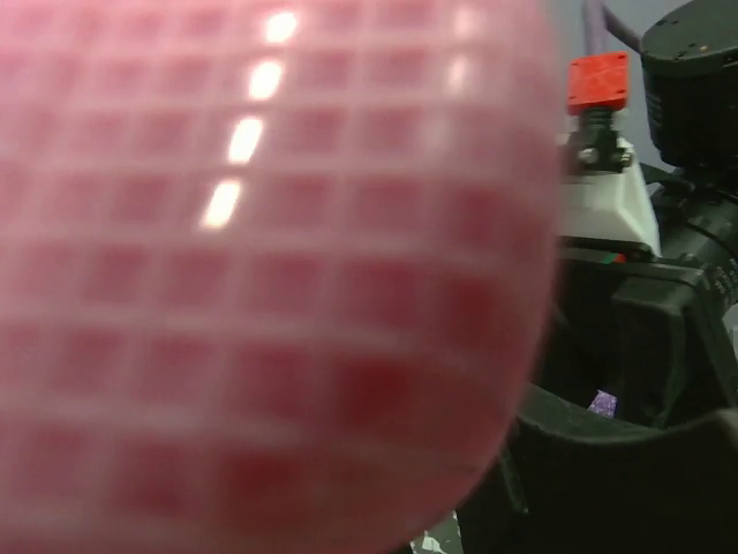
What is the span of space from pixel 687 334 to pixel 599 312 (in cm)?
4.3

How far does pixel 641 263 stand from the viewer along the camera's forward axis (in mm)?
168

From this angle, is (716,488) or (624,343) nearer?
(716,488)

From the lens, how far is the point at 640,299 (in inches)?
6.20

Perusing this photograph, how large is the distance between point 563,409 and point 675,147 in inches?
7.07

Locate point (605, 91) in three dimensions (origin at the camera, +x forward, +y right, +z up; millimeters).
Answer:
(149, 82, 63)

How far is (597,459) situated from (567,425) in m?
0.026

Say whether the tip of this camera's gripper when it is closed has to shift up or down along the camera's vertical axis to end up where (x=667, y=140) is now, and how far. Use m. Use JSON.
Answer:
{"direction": "up", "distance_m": 0.081}

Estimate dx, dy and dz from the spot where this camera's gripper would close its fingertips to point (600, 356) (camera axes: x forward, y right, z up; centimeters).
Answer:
(7.3, 12.1, -1.9)

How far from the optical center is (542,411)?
78mm

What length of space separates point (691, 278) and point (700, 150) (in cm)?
7.9

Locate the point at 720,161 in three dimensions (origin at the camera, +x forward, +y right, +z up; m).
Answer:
(0.195, 0.157, 0.052)

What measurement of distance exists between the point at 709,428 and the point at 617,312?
0.492ft

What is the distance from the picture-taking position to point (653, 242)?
172 millimetres

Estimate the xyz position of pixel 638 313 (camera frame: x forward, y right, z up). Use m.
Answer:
(0.159, 0.099, -0.012)

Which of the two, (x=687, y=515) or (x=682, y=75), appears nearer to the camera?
(x=687, y=515)

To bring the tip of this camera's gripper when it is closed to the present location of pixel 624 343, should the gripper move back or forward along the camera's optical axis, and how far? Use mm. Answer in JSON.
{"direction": "forward", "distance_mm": 20}

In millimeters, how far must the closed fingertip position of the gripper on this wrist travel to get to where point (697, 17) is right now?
190

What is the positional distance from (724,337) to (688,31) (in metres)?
0.122

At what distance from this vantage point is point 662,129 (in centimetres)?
19.9

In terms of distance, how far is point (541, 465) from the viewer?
0.054 metres

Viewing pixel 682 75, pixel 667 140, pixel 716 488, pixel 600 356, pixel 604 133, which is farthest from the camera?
pixel 600 356

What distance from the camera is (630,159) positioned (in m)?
0.161

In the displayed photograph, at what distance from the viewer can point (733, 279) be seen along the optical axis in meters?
0.196

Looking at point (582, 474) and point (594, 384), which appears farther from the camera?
point (594, 384)

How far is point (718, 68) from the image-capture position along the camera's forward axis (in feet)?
0.551

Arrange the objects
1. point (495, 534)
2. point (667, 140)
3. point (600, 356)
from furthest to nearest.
point (600, 356) > point (667, 140) > point (495, 534)
